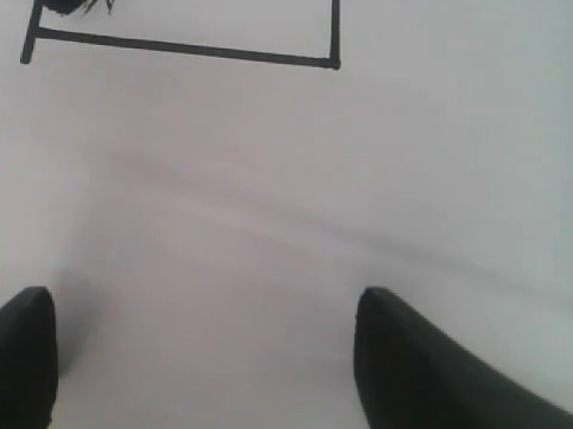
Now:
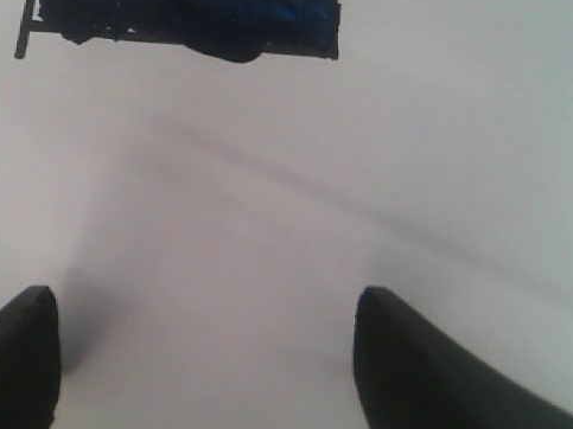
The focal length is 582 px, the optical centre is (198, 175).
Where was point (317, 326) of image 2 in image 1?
[223, 333]
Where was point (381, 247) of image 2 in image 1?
[277, 246]
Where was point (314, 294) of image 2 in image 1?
[218, 302]
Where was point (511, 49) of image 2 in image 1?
[380, 40]
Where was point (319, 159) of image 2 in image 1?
[210, 170]
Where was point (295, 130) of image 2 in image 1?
[185, 145]
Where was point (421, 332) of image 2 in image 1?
on the gripper
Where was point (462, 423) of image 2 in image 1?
on the gripper
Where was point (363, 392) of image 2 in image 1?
on the gripper
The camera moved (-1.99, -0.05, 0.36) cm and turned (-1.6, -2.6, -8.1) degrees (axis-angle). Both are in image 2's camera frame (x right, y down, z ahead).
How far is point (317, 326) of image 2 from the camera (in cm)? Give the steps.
Match in image 1: (223, 333)
Lens distortion: small
Corrected for the turn = (223, 333) rotated by (1.6, 2.6, 8.1) degrees = (228, 320)
Parallax in x = 228 - 317 = -89 px
Pixels from centre = 228 - 198 = 30 px
Depth = (focal length * move right - pixels from centre * move ahead) / parallax = (582 * (-1.99) - 30 * 0.36) / (-89) = (-1158.18 - 10.8) / (-89) = -1168.98 / (-89) = 13.1 cm
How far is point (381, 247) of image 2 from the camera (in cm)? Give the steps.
Match in image 1: (277, 246)
Lens distortion: small
Corrected for the turn = (277, 246) rotated by (1.6, 2.6, 8.1) degrees = (294, 242)
Parallax in x = 294 - 381 = -87 px
Pixels from centre = 294 - 198 = 96 px
Depth = (focal length * move right - pixels from centre * move ahead) / parallax = (582 * (-1.99) - 96 * 0.36) / (-87) = (-1158.18 - 34.56) / (-87) = -1192.74 / (-87) = 13.7 cm
